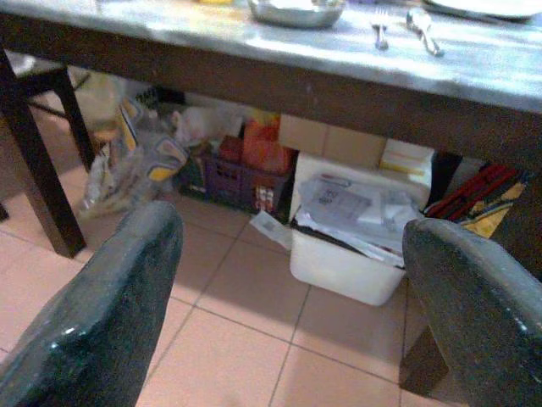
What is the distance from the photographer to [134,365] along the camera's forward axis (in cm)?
6.9

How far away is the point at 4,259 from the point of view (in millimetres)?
1031

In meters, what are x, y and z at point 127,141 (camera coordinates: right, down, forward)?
(-0.457, -0.189, 1.075)

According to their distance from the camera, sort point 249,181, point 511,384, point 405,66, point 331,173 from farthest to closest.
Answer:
1. point 249,181
2. point 331,173
3. point 405,66
4. point 511,384

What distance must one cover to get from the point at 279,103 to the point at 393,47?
0.551 ft

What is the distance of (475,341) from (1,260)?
4.243 feet

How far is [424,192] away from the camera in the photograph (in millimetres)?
943

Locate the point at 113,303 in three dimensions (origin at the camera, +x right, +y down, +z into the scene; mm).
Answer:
(-28, 18, 60)

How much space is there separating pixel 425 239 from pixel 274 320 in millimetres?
903

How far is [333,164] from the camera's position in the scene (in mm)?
1007

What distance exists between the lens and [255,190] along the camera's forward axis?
1200 millimetres

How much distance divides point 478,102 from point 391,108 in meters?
0.093

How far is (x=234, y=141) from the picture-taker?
1.186m

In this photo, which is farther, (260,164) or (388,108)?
(260,164)

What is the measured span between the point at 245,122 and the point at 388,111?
790mm

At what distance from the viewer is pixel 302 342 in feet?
2.937

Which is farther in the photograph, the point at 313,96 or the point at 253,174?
the point at 253,174

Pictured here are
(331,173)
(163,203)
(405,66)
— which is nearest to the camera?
(163,203)

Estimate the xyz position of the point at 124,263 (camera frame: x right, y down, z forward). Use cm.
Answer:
(-2.9, 1.2, 6.8)

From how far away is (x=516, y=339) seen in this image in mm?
60

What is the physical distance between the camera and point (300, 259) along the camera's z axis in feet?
3.206

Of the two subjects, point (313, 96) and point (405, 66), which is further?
point (313, 96)

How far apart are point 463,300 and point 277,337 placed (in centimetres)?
89.3
